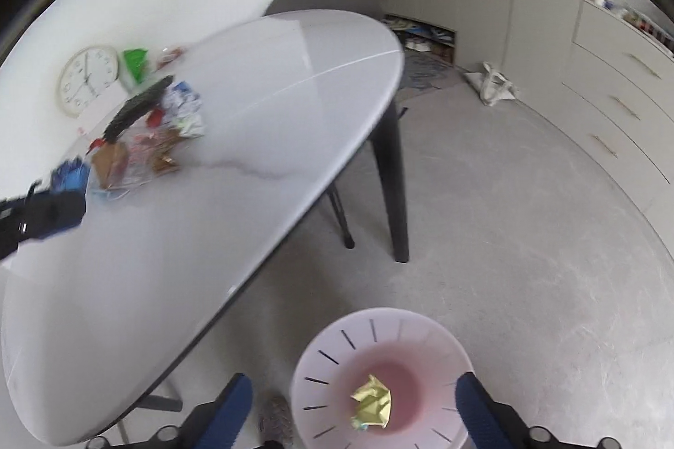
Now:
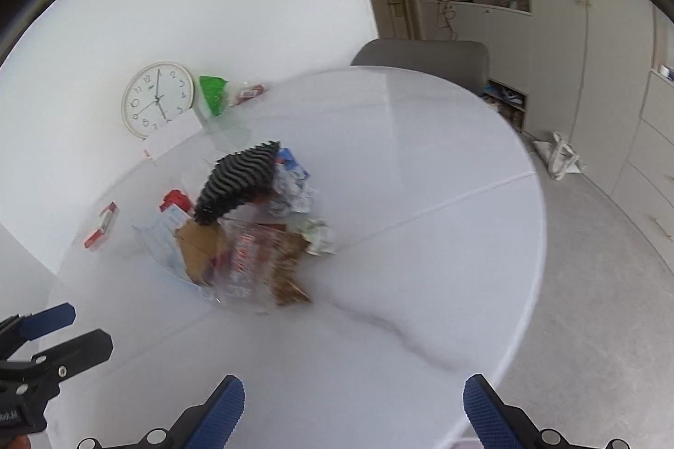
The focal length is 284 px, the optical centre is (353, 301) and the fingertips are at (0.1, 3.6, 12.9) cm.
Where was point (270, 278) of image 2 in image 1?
[150, 159]
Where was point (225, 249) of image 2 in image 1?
[123, 155]
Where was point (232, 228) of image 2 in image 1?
[128, 140]
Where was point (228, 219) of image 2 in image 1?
[127, 136]
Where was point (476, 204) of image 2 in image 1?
[333, 75]
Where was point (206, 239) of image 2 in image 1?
[110, 153]
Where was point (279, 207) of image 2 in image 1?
[169, 119]
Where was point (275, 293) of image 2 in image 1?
[153, 170]
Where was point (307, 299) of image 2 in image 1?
[176, 166]
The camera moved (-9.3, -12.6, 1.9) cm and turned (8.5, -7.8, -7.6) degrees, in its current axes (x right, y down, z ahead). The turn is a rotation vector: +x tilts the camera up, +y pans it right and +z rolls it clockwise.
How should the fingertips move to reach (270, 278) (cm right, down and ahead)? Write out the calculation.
In image 1: (150, 159)
Lens distortion: too large to triangulate
Depth by eye: about 25.3 cm
Right of the camera: about -7.6 cm
Down from the camera: about -2.1 cm
Offset = (right, down, depth) - fingertips = (-7.6, -2.1, 25.3) - (0.1, 3.6, 12.9) = (-7.7, -5.7, 12.4) cm
Between the fingers? no
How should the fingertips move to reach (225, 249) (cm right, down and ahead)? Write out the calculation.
In image 1: (123, 155)
Lens distortion: too large to triangulate
Depth by eye: about 26.9 cm
Right of the camera: about -13.2 cm
Down from the camera: about -5.5 cm
Offset = (right, down, depth) - fingertips = (-13.2, -5.5, 26.9) - (0.1, 3.6, 12.9) = (-13.3, -9.1, 14.0) cm
Between the fingers? no
